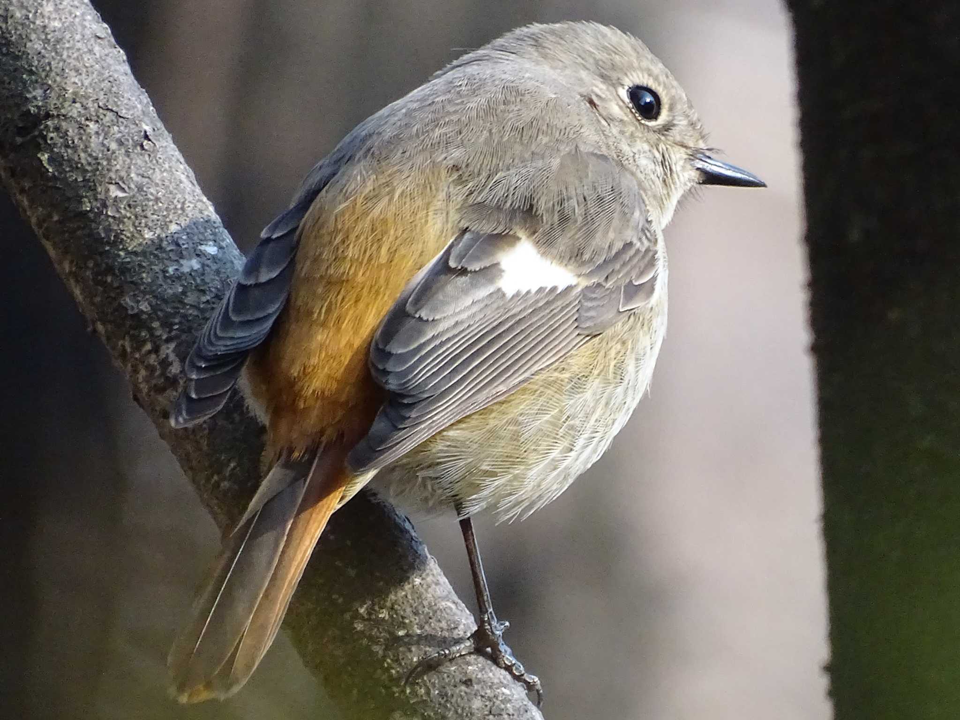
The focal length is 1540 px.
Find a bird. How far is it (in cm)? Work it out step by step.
Position in the image: (446, 315)
Opposite edges: (173, 694), (643, 46)
Span in pixels = √((643 − 173)² + (694 − 46)²) = 801 px
Physical span ≈ 11.8 cm
Distance = focal length × physical span / span in pixels = 1540 × 11.8 / 801 = 22.7 cm
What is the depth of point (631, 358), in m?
0.25
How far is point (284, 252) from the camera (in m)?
0.23
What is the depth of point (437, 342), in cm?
21.4
